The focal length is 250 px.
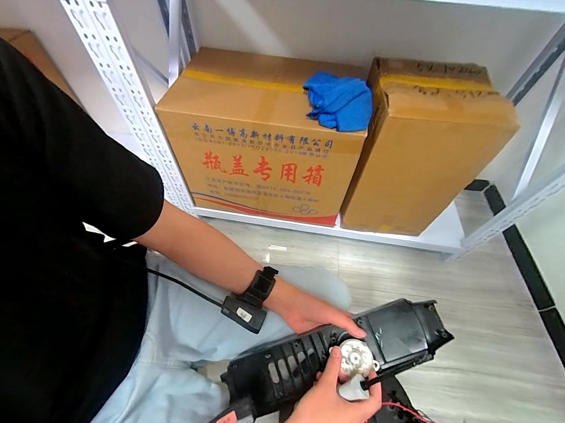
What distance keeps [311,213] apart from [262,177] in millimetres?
248

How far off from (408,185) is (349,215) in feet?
0.749

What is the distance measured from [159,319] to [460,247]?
3.596 feet

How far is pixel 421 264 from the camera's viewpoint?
1.077m

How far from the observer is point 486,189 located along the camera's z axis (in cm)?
132.0

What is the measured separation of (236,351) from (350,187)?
613 mm

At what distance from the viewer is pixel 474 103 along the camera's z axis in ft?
2.028

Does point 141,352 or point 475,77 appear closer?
point 141,352

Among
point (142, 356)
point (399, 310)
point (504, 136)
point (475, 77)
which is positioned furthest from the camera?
point (475, 77)

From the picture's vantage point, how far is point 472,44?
0.777 m

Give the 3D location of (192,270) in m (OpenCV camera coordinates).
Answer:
(-0.144, 0.095, 0.400)

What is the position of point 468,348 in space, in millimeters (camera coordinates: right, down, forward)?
(692, 513, 930)

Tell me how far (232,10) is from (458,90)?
0.731 metres

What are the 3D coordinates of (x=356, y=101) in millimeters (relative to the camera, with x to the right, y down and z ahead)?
(187, -279, 630)

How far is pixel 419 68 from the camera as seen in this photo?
69.8 cm

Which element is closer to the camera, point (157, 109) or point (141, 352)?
point (141, 352)

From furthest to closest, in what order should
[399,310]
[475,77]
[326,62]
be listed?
[326,62], [475,77], [399,310]

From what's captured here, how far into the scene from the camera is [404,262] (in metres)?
1.092

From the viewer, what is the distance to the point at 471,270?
110.5cm

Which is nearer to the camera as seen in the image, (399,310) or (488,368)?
(399,310)

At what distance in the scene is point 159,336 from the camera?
0.361m

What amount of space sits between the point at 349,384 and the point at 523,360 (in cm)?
103.8

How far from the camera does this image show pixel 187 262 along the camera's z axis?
0.390 m
